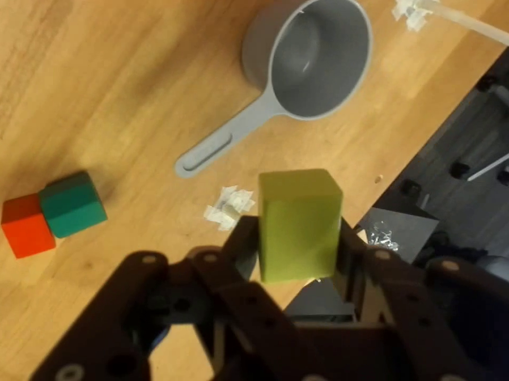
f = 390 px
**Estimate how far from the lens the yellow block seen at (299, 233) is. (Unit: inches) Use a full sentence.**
The yellow block seen at (299, 233) is at a depth of 5.4 inches.

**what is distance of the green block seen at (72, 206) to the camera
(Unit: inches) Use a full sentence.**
The green block seen at (72, 206) sits 10.9 inches from the camera.

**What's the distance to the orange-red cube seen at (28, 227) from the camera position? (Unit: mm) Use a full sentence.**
From where the picture was taken, the orange-red cube seen at (28, 227) is about 272 millimetres away.

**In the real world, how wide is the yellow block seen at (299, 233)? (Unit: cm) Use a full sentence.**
The breadth of the yellow block seen at (299, 233) is about 2.9 centimetres.

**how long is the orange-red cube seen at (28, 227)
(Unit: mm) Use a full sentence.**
In real life, the orange-red cube seen at (28, 227) is about 44 millimetres long.

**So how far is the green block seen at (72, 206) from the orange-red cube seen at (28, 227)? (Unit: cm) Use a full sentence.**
The vector from the green block seen at (72, 206) to the orange-red cube seen at (28, 227) has a length of 3.2 centimetres.

